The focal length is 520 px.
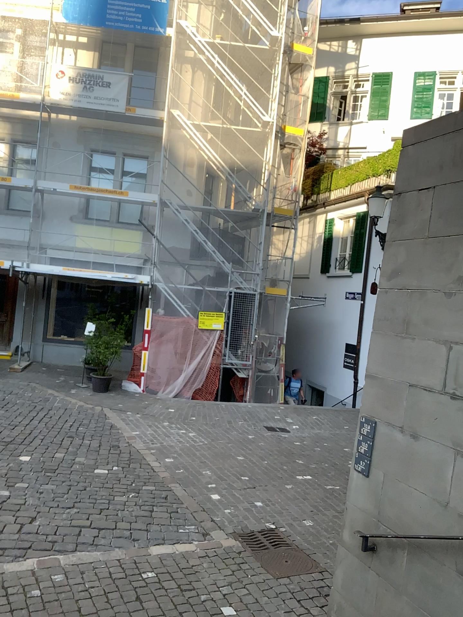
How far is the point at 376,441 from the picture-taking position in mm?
3225

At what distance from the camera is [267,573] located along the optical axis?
14.3 ft

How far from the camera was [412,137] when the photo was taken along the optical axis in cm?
318

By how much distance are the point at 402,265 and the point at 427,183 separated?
50cm

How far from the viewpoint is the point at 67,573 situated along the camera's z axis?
409 centimetres

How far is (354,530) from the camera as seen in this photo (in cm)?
332

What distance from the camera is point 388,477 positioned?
308 centimetres

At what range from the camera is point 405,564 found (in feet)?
9.41

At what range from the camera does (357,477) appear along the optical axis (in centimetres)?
337

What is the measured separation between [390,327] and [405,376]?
1.07 ft

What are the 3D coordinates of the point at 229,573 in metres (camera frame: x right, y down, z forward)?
(-0.01, 2.27, 4.30)

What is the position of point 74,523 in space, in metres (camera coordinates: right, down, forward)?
(-1.48, 2.10, 4.90)

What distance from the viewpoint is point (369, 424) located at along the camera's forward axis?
331 centimetres

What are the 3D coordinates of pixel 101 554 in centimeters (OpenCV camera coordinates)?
(-111, 217, 443)
